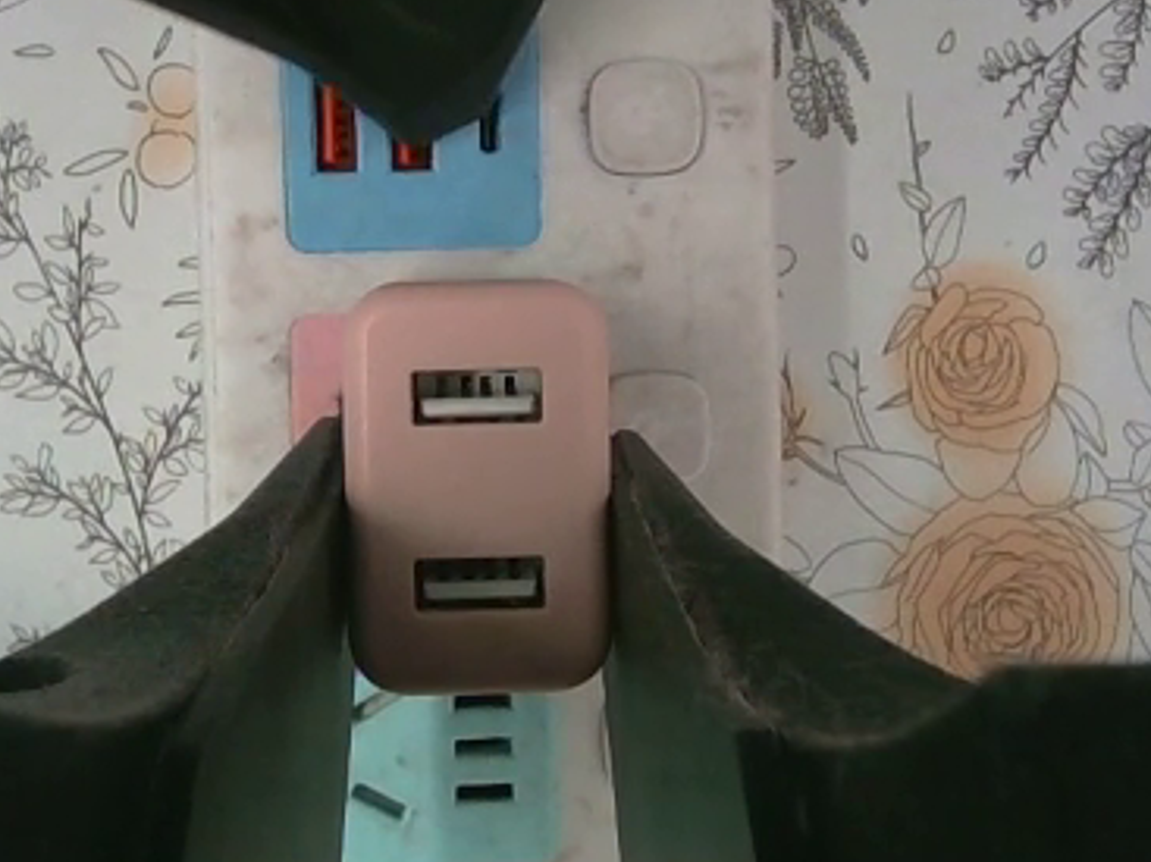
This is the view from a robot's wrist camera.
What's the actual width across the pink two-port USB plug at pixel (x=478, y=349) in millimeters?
25 millimetres

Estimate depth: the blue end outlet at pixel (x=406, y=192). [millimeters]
163 millimetres

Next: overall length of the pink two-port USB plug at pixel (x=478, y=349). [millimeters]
39 millimetres

